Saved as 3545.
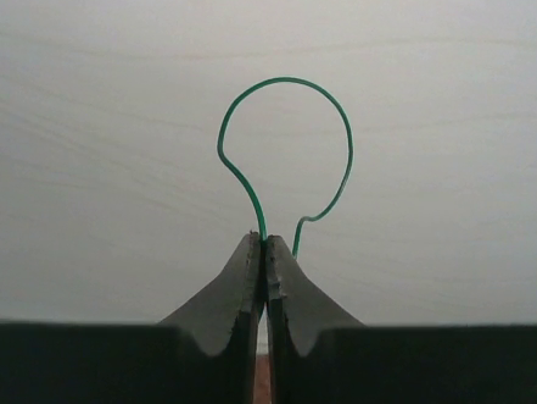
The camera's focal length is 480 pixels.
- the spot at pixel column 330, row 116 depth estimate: 597 millimetres.
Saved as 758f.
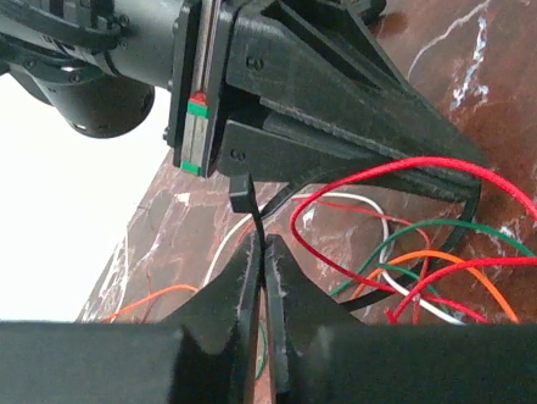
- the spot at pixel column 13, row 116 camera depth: 556 millimetres.
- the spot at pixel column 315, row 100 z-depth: 134 millimetres.
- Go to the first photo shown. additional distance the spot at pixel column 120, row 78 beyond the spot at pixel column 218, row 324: 460 millimetres.
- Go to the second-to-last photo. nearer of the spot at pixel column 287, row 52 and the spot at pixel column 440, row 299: The spot at pixel column 287, row 52.
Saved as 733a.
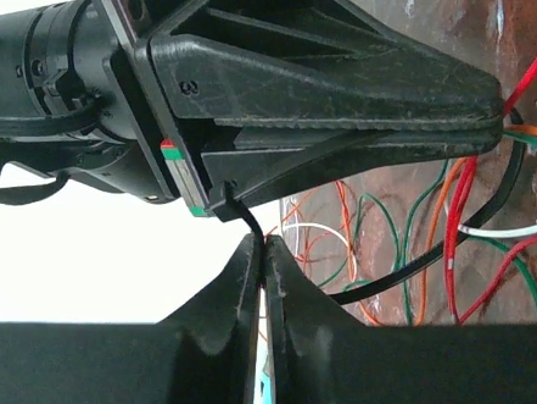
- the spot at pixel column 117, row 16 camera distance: 120 millimetres.
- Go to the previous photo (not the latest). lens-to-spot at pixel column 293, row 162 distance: 149 millimetres.
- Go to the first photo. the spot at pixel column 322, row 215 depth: 692 millimetres.
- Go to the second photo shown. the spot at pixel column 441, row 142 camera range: 134 millimetres.
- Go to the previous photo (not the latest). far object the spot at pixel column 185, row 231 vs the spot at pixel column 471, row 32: The spot at pixel column 185, row 231.
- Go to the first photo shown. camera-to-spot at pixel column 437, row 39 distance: 551 millimetres.
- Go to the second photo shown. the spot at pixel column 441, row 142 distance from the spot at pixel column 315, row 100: 37 millimetres.
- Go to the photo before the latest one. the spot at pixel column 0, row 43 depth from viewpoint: 215 millimetres.
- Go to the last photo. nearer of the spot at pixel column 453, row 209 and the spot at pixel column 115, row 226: The spot at pixel column 453, row 209.
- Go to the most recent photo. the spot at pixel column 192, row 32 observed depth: 124 millimetres.
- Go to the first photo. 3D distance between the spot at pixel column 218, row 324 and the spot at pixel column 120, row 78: 514 millimetres.
